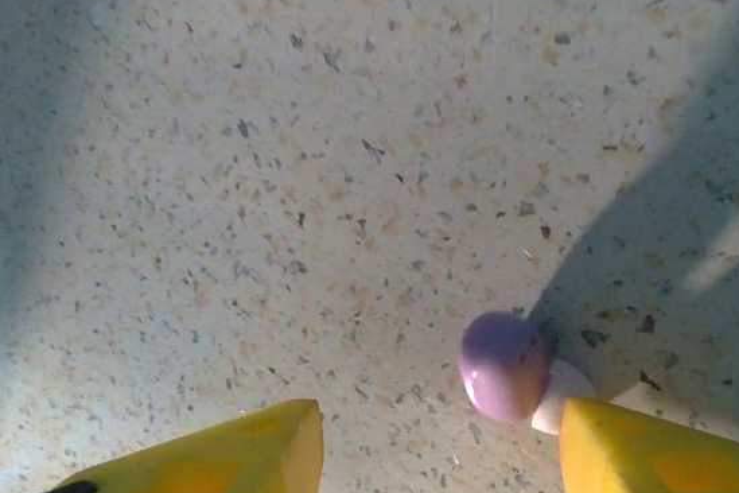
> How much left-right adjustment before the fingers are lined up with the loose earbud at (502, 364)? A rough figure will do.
0.01 metres right.
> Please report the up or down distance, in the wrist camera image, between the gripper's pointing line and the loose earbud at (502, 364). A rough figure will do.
0.01 metres up.
